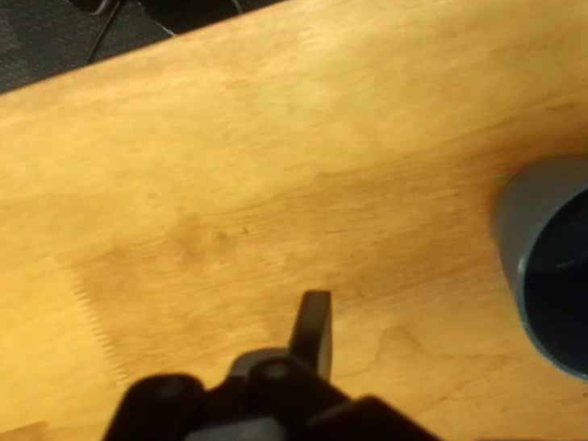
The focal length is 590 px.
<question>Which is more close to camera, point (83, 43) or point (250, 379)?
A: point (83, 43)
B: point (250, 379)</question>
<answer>B</answer>
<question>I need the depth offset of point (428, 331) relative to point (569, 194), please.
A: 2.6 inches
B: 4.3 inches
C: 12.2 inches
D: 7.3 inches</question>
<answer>B</answer>
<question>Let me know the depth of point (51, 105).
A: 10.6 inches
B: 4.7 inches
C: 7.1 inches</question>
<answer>A</answer>
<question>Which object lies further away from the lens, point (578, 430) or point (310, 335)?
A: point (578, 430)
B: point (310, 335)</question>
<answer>A</answer>
